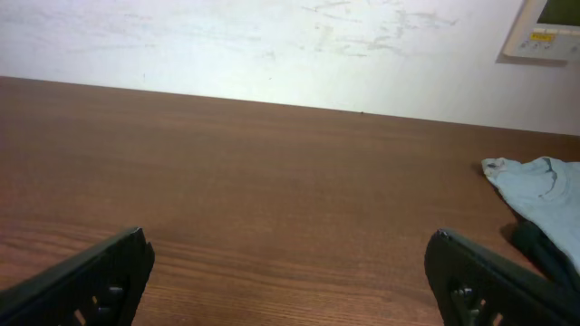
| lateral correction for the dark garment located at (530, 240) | Right |
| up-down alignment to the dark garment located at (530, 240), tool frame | Down: 146mm |
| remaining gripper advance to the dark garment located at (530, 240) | 193mm |
